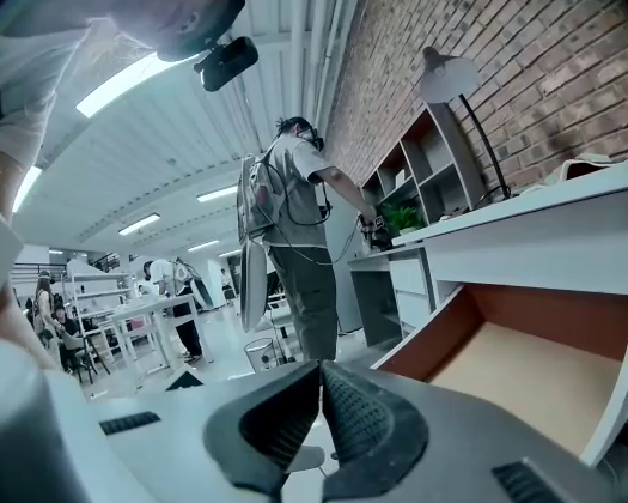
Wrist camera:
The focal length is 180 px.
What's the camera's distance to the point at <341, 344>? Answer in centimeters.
145 cm
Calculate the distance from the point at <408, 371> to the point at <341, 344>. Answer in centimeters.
135 cm
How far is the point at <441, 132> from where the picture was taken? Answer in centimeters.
56 cm
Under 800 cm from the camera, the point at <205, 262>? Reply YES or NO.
YES
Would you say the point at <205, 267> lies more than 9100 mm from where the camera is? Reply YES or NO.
NO
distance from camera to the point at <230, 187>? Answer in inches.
124 in
